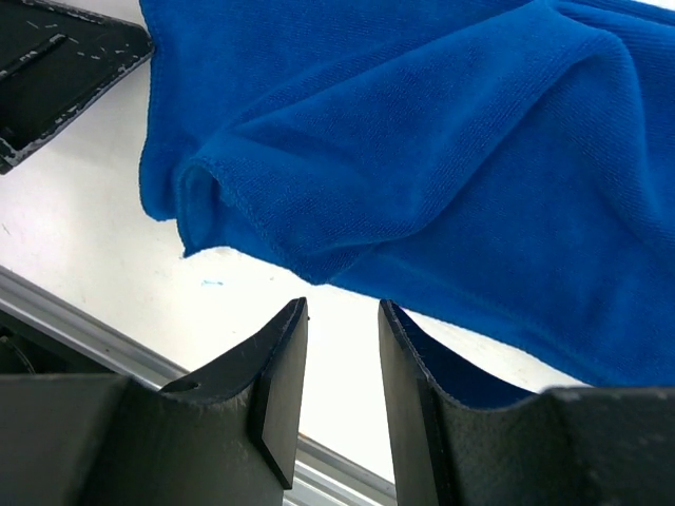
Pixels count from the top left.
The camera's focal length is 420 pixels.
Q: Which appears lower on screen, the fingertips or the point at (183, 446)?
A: the point at (183, 446)
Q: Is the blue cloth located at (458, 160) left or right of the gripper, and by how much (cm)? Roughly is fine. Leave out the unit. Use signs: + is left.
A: -5
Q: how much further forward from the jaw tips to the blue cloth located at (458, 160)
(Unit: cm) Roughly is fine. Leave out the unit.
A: 6
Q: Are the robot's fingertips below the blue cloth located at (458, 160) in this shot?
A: yes
